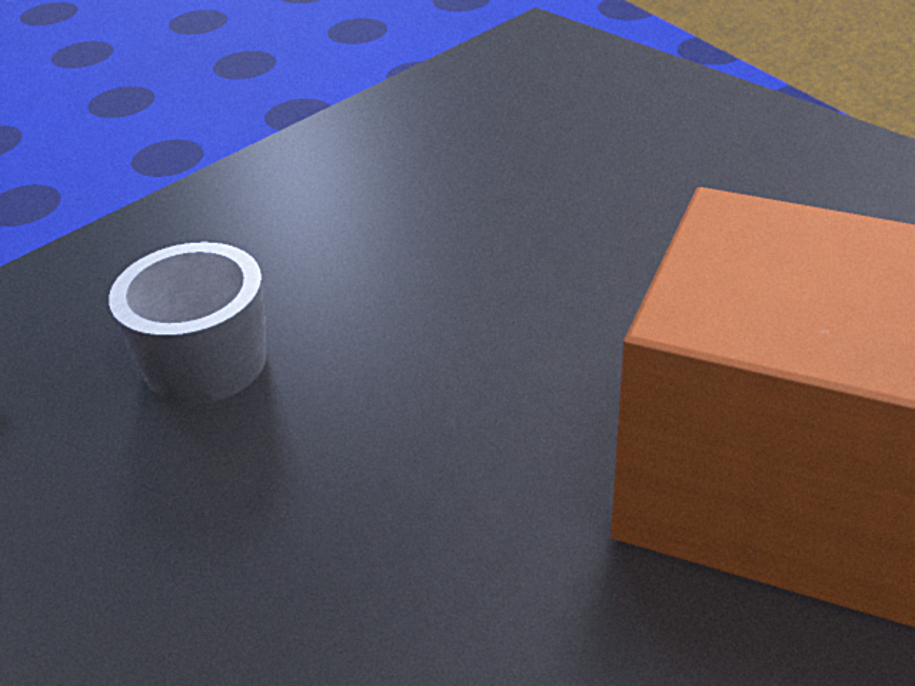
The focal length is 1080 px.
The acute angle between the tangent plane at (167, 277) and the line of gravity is 5°.
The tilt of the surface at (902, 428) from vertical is 0°.
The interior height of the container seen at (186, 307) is 1.7 cm.
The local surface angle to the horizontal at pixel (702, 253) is 0°.
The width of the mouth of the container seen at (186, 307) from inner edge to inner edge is 2.6 cm.
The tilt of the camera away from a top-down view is 50°.
